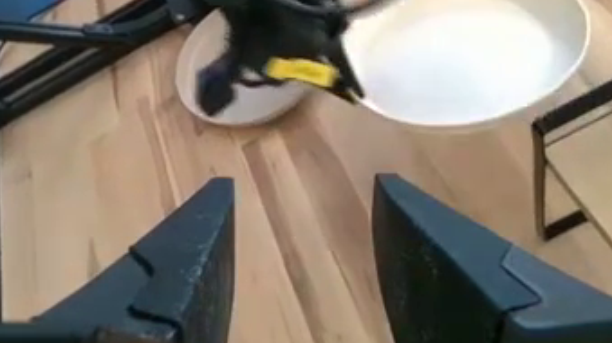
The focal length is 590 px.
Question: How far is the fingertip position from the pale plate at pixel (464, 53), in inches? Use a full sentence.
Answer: The distance separating the pale plate at pixel (464, 53) from the fingertips is 16.8 inches.

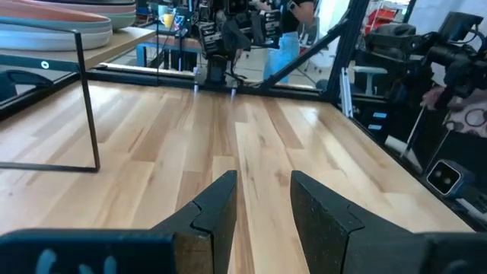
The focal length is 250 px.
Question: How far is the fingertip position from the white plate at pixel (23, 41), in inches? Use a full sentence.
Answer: The distance separating the white plate at pixel (23, 41) from the fingertips is 12.8 inches.

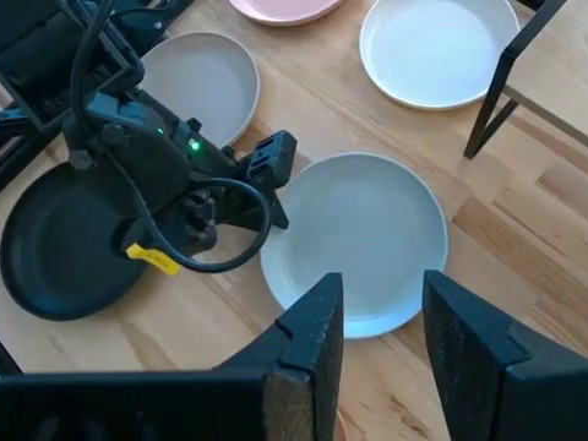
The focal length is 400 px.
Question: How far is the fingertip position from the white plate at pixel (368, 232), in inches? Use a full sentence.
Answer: The distance separating the white plate at pixel (368, 232) from the fingertips is 13.1 inches.

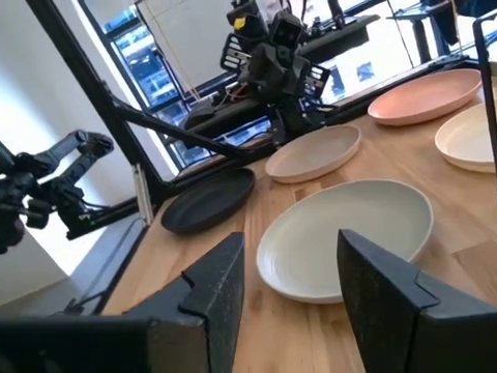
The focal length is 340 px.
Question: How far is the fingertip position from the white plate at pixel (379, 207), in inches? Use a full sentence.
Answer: The distance separating the white plate at pixel (379, 207) from the fingertips is 13.4 inches.

